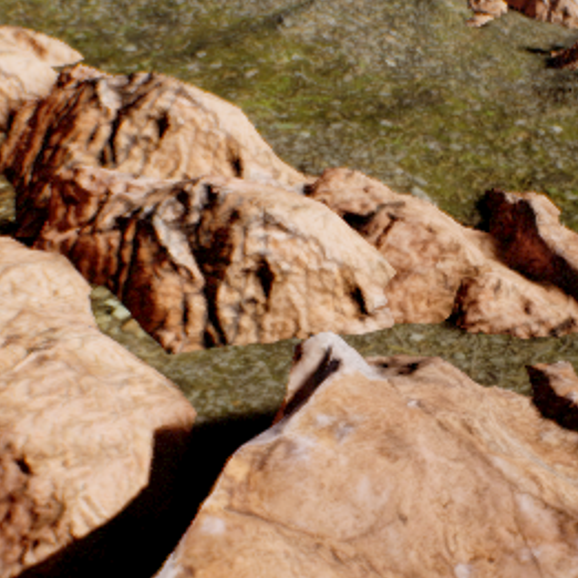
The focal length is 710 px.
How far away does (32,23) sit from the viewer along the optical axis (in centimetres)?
7743

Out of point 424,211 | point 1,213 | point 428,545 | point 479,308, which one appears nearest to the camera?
point 428,545

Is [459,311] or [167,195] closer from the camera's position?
[459,311]

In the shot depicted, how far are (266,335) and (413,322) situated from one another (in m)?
7.73

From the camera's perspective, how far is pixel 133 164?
48375 millimetres

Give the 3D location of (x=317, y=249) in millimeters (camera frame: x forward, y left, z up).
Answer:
(37762, -1756, 2021)

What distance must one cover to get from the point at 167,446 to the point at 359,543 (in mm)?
12755

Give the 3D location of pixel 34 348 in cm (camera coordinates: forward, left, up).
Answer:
(3200, 990, -256)

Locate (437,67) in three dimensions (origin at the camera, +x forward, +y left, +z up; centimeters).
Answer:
(7163, -1529, 2231)

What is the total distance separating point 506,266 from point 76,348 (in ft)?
77.8

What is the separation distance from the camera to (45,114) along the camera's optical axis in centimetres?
5333

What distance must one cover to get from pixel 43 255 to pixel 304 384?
1997 cm

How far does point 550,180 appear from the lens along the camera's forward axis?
51.6 metres

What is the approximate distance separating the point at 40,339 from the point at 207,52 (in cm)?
4616

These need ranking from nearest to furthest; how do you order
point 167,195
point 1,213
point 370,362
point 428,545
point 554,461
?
point 428,545
point 554,461
point 370,362
point 167,195
point 1,213

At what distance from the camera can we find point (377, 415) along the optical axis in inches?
881

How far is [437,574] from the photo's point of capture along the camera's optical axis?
706 inches

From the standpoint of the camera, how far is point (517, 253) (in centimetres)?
4166

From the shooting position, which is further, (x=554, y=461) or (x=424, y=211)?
(x=424, y=211)

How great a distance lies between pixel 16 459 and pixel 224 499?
445 inches

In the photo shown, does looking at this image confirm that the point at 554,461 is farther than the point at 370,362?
No

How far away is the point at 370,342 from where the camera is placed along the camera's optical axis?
3651 cm

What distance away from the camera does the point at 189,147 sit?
48649 mm
